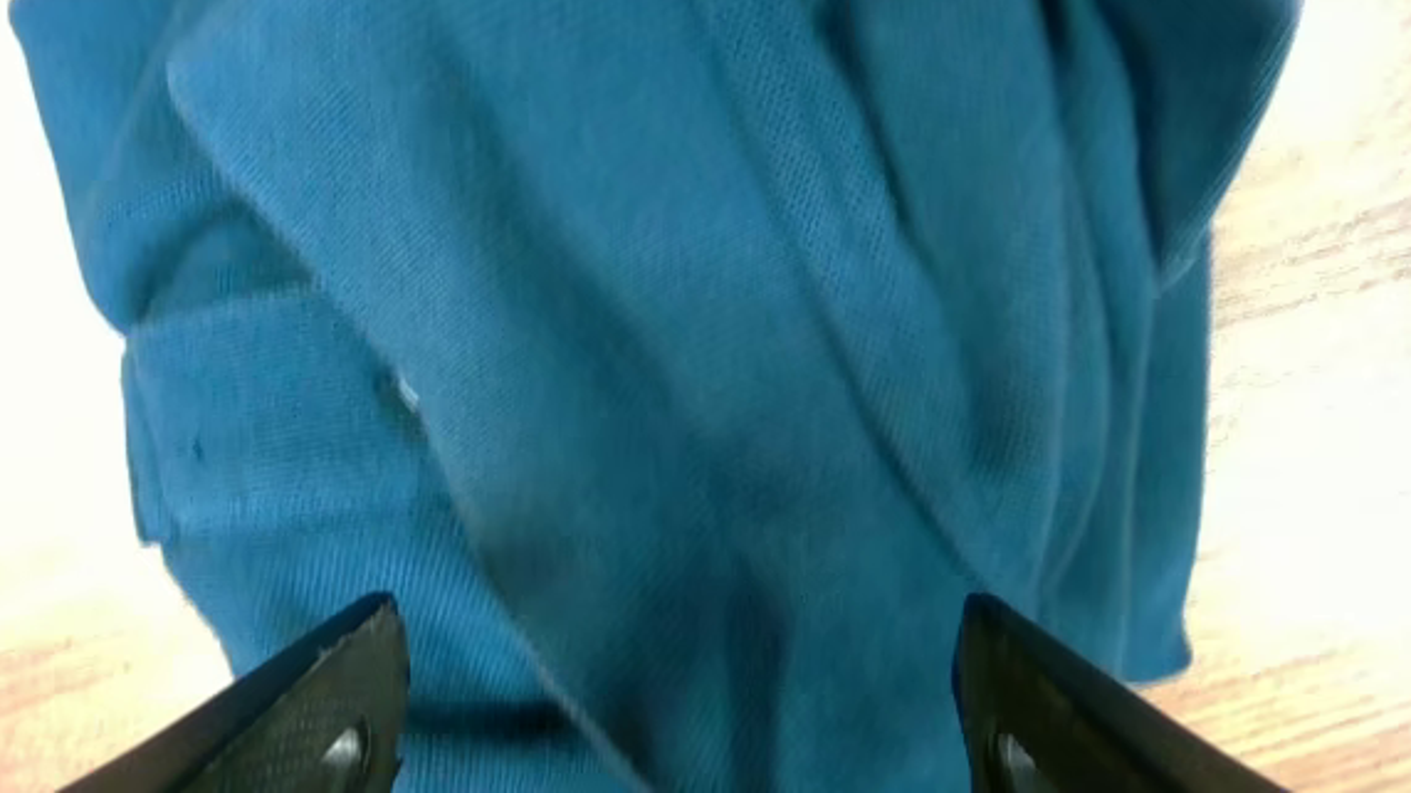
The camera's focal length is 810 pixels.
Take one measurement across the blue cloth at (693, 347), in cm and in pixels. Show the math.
True span ≈ 21.6 cm
Opposite edges: (127, 347), (1204, 347)
Span in the image = 1204 - 127 = 1077 px
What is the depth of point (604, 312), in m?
0.131
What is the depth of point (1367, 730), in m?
0.231
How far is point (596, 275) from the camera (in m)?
0.130
